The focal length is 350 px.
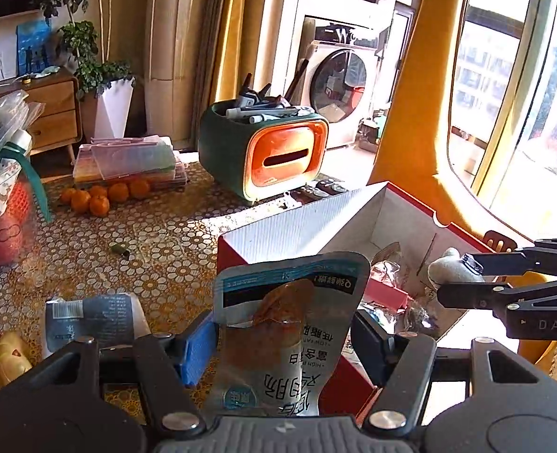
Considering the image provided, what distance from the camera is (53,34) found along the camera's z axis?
1.364 meters

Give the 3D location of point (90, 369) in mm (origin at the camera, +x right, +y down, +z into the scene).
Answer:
(-46, 35, 72)

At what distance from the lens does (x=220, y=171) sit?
0.581 m

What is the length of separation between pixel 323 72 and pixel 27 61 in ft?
5.445

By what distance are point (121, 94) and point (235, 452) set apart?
1.858 m

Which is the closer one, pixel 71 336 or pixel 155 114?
pixel 71 336

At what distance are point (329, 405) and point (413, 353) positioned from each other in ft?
0.704

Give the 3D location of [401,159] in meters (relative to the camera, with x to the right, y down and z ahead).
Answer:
(0.297, -0.163, 0.808)

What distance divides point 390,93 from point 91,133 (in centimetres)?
216.6

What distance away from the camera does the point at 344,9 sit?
1776mm

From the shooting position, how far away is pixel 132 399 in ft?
0.961

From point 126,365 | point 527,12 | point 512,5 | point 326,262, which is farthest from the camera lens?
point 512,5

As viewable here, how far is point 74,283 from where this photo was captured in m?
0.402

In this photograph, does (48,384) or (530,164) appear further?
(530,164)

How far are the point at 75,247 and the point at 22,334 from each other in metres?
0.166

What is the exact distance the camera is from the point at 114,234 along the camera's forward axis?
0.493m

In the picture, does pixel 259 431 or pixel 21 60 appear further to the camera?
pixel 21 60

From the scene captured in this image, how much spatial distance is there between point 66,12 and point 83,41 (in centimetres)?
19.8

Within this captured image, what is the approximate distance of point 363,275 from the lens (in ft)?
0.474

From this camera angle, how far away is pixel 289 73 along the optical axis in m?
1.759

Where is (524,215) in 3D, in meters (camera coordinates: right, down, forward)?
(1.658, -0.084, 1.961)

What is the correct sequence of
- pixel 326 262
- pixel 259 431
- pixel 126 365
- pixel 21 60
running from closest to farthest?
pixel 259 431, pixel 126 365, pixel 326 262, pixel 21 60

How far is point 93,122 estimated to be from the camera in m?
1.546
